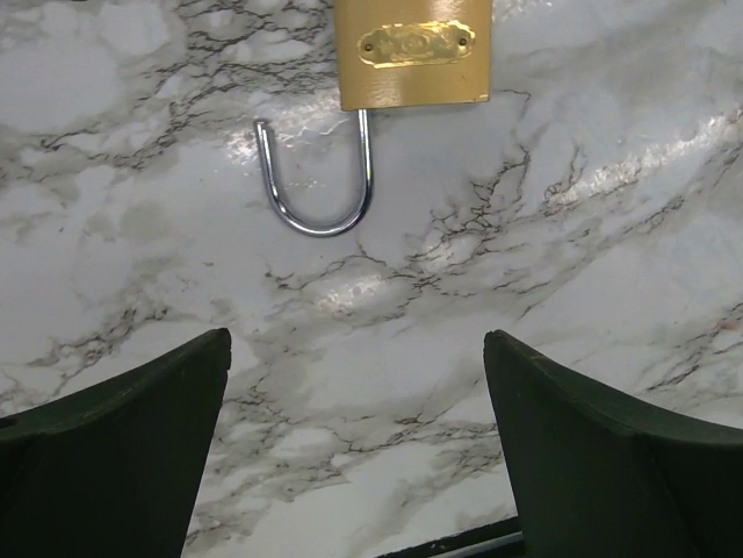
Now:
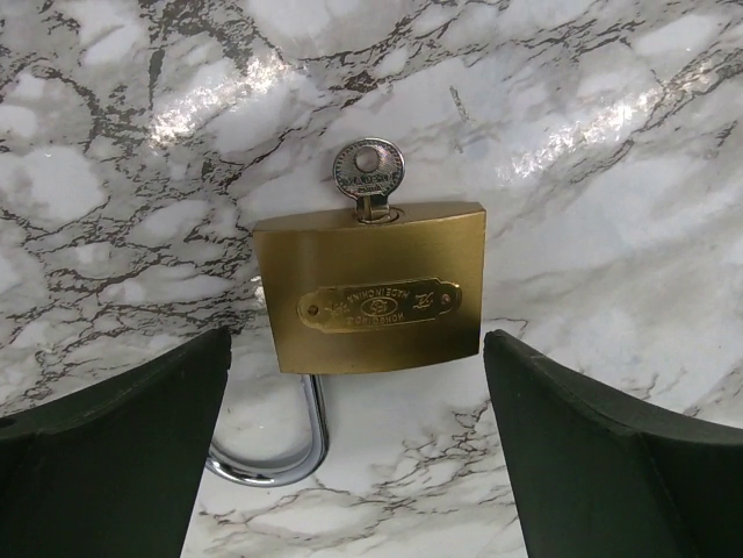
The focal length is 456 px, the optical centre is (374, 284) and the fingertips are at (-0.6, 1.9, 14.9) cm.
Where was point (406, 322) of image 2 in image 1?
[435, 61]
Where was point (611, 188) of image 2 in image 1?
out of view
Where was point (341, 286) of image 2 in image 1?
[389, 25]
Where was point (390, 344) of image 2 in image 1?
[423, 81]
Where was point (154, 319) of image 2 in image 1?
[255, 77]
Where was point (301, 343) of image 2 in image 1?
[357, 79]
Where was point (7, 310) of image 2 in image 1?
[157, 66]
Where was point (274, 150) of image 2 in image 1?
out of view
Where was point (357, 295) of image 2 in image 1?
[400, 34]
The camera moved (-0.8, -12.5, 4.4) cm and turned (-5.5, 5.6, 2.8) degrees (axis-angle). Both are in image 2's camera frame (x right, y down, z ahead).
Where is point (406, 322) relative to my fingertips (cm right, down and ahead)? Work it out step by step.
Match in image 1: (435, 61)
Lens distortion: small
Without the rotation = (435, 61) rotated by (5.5, -5.6, -2.8) degrees = (380, 4)
Shift in y = 4 - 322 = -318 px
Pixels from centre = 4 - 284 = -280 px
Depth = (focal length * move down - pixels from centre * move ahead) / shift = (456 * (-12.5) - (-280) * 4.4) / (-318) = (-5700 - (-1232)) / (-318) = -4468 / (-318) = 14.1 cm
Right of the camera = (x - centre x) * depth / focal length = (406 - 374) * 14.1 / 456 = 1.0 cm
Down from the camera = (y - centre y) * depth / focal length = (322 - 284) * 14.1 / 456 = 1.2 cm
From the fingertips = (right, down, depth) - fingertips = (1.0, 1.2, 14.1) - (-0.6, 1.9, 14.9) = (1.6, -0.7, -0.8) cm
Between the fingers? maybe
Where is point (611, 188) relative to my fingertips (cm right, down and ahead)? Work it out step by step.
Match in image 1: out of view, so can't triangulate
Depth by eye: about 14.3 cm
Right of the camera = (x - centre x) * depth / focal length = (611 - 374) * 14.3 / 456 = 7.4 cm
Down from the camera = (y - centre y) * depth / focal length = (188 - 284) * 14.3 / 456 = -3.0 cm
From the fingertips = (right, down, depth) - fingertips = (7.4, -3.0, 14.3) - (-0.6, 1.9, 14.9) = (8.0, -4.9, -0.6) cm
Between the fingers? no
